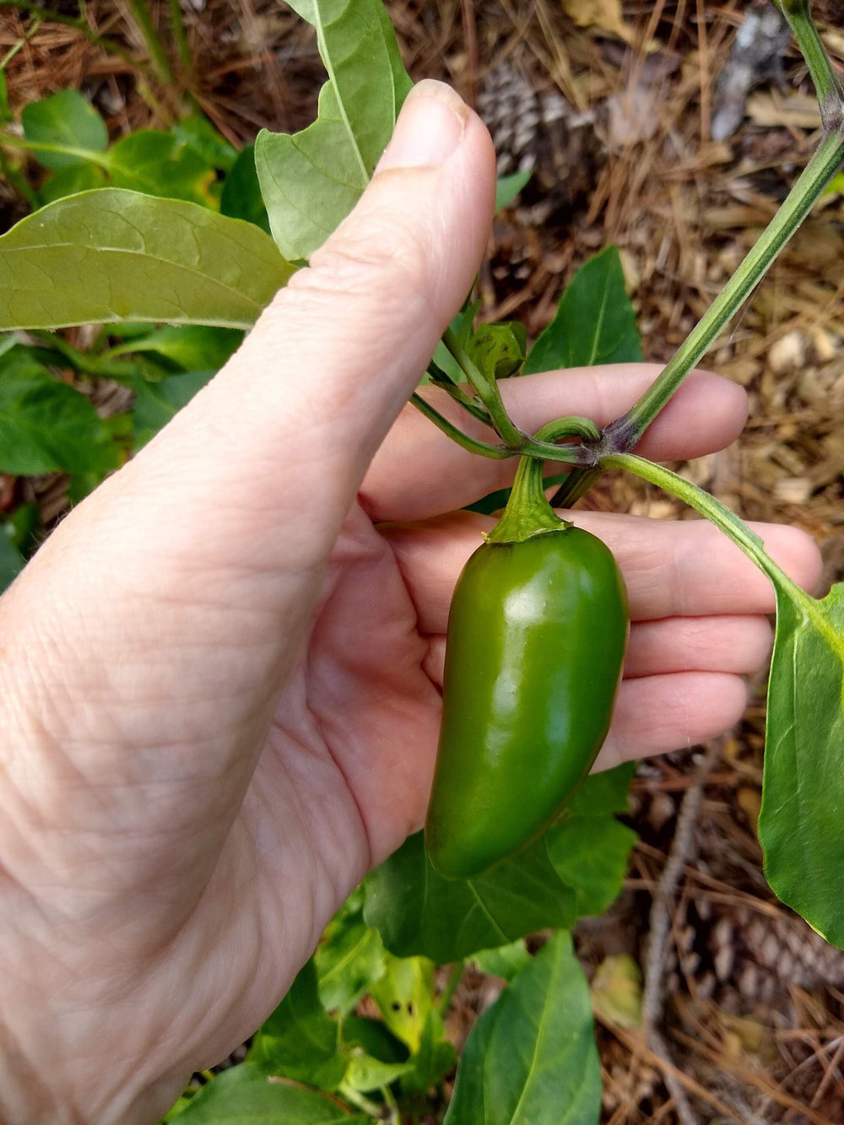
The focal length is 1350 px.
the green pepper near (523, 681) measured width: 0.032 meters.
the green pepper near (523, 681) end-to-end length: 0.078 meters.
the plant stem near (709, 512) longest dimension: 0.044 meters.
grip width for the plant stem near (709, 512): 0.003 meters.
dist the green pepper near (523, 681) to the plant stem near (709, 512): 0.047 meters.
